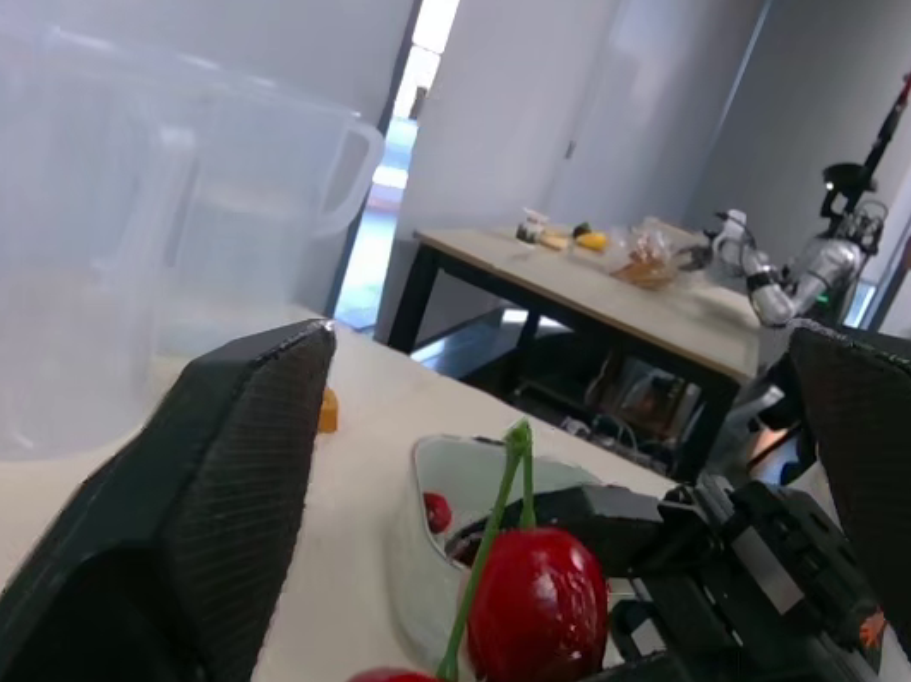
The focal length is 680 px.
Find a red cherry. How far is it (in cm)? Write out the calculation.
Pixel: (539, 617)
Endpoints: (470, 613), (606, 613)
Size in the image = 606 - 470 = 136 px
Real size: about 2.4 cm
Distance from the camera = focal length * real size / size in the image = 680 * 2.4 / 136 = 12.0 cm
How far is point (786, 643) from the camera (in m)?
0.141
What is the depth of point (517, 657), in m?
0.114
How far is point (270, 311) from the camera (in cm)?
65.6
